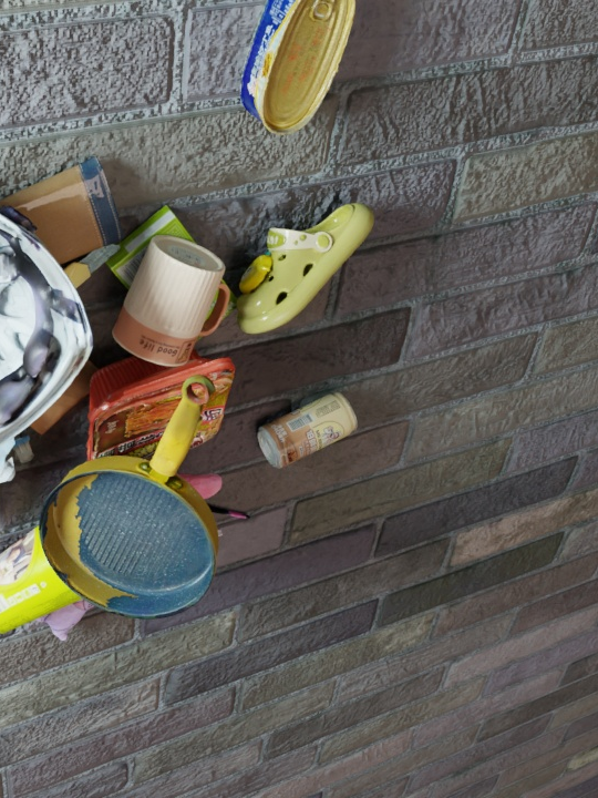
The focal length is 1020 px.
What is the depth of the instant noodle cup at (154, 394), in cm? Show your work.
Edges: (88, 407), (226, 407)
True size ≈ 14.9 cm
Apparent size = 226 − 88 = 138 px
Depth = focal length × true size ÷ apparent size = 1020 × 14.9 ÷ 138 = 110.1 cm
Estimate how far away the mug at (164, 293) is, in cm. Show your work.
Edges: (202, 246), (150, 363)
True size ≈ 12.8 cm
Apparent size = √((202 − 150)² + (363 − 246)²) = 128 px
Depth = focal length × true size ÷ apparent size = 1020 × 12.8 ÷ 128 = 102.0 cm
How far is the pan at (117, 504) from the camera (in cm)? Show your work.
Edges: (186, 379), (186, 607)
True size ≈ 23.3 cm
Apparent size = 607 − 379 = 228 px
Depth = focal length × true size ÷ apparent size = 1020 × 23.3 ÷ 228 = 104.2 cm
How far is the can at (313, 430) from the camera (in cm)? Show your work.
Edges: (261, 451), (352, 408)
True size ≈ 12.7 cm
Apparent size = √((352 − 261)² + (451 − 408)²) = 101 px
Depth = focal length × true size ÷ apparent size = 1020 × 12.7 ÷ 101 = 128.3 cm
